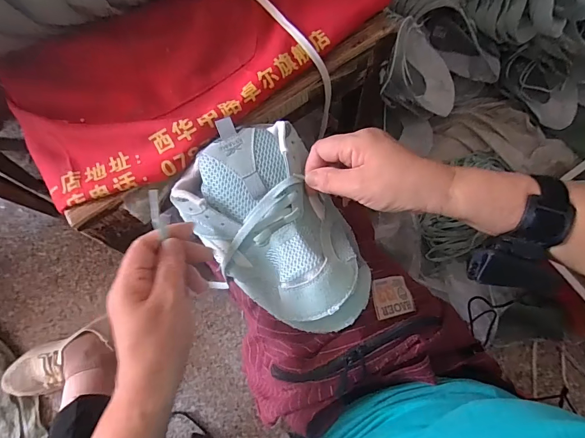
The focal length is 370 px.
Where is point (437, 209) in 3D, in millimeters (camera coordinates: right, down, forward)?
(116, -8, 292)

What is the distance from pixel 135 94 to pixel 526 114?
81.1 centimetres

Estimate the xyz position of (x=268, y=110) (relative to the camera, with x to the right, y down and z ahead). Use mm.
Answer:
(-26, -123, 419)

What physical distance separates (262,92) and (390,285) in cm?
24.3

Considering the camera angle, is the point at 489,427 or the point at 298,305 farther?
the point at 298,305

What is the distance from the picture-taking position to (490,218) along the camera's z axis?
281 millimetres

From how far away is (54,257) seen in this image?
85.6cm

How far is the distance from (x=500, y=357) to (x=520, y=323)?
81 mm

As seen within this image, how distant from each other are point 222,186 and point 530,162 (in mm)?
730

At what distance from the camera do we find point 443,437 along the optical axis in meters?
0.232

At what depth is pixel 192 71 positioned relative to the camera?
42.1cm

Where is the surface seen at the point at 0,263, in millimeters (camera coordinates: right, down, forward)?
(-671, 102, 870)

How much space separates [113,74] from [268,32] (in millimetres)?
181

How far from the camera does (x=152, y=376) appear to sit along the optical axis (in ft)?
0.896

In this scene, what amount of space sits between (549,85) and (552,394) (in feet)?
2.163

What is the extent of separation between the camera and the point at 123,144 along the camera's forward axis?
387 millimetres

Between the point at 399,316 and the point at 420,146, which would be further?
the point at 420,146

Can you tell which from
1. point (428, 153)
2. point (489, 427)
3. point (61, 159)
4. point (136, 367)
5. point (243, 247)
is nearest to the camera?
point (489, 427)

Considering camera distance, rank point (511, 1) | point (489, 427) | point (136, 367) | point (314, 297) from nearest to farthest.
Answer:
point (489, 427)
point (136, 367)
point (314, 297)
point (511, 1)

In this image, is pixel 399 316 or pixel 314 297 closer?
pixel 314 297

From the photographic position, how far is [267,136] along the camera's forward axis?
36.1 cm

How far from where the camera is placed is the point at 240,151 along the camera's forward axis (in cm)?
34.9

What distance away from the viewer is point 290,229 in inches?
13.38
